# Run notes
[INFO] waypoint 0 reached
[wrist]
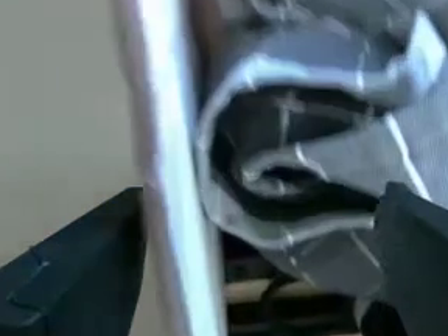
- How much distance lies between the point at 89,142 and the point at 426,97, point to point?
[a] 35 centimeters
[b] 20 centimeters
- b
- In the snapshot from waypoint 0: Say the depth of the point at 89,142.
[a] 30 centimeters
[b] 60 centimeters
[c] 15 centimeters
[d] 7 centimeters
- a
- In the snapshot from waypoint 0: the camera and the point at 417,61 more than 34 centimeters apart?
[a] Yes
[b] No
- b
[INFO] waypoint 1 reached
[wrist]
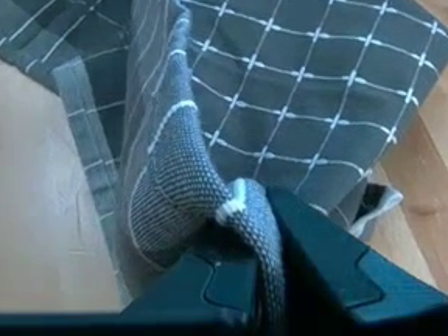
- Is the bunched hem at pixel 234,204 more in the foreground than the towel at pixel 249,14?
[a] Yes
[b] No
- a
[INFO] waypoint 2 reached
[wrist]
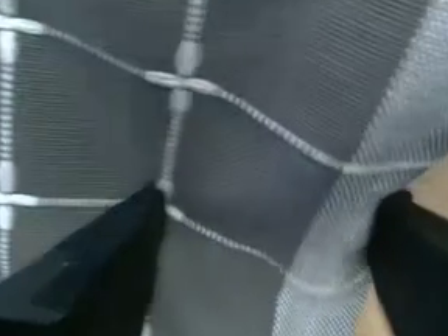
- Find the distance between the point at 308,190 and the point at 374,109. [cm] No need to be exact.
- 2 centimeters
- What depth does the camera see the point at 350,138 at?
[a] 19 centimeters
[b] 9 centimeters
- b
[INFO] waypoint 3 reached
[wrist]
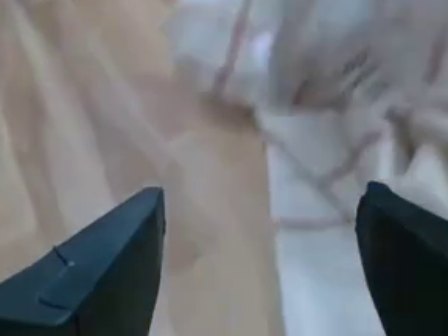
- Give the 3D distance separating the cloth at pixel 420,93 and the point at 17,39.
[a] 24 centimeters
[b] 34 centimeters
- b
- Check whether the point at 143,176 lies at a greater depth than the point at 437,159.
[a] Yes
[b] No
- a
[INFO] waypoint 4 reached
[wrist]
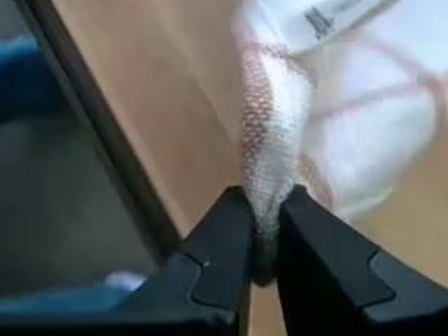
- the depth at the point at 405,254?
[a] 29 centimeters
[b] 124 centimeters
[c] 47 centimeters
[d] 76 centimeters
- a
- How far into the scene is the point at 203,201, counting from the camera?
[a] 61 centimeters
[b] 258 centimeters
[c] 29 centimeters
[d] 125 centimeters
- c
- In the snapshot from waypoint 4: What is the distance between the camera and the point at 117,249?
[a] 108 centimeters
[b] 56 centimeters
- a
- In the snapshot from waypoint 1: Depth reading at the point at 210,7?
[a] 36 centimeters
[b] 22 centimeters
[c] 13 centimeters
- a
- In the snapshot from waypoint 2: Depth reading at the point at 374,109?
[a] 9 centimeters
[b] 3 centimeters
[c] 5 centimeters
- a
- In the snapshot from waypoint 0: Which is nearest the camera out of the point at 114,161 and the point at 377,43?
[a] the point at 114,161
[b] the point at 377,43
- b
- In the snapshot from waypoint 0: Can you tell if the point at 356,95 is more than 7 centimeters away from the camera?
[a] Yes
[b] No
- a
